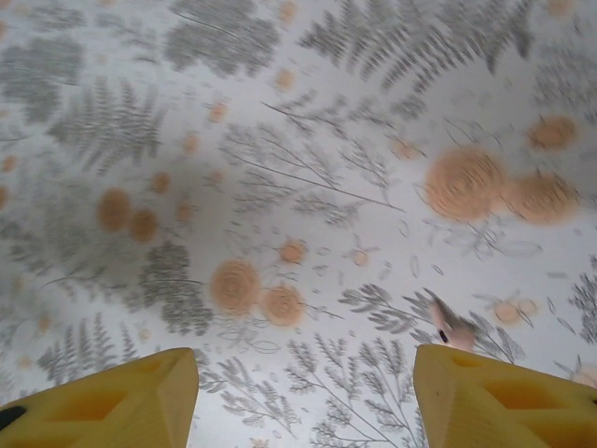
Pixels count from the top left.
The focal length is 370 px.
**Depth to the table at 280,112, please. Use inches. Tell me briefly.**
The distance between the lens and the table at 280,112 is 11.0in.

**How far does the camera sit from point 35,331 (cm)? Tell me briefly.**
Point 35,331 sits 34.6cm from the camera.

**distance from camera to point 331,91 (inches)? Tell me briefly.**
The estimated depth of point 331,91 from the camera is 10.4in.

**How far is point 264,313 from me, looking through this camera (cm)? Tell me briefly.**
In this image, the depth of point 264,313 is roughly 26.0cm.

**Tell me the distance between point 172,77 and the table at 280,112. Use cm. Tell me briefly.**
The real-world distance between point 172,77 and the table at 280,112 is approximately 12.0cm.

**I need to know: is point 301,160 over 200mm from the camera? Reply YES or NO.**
YES

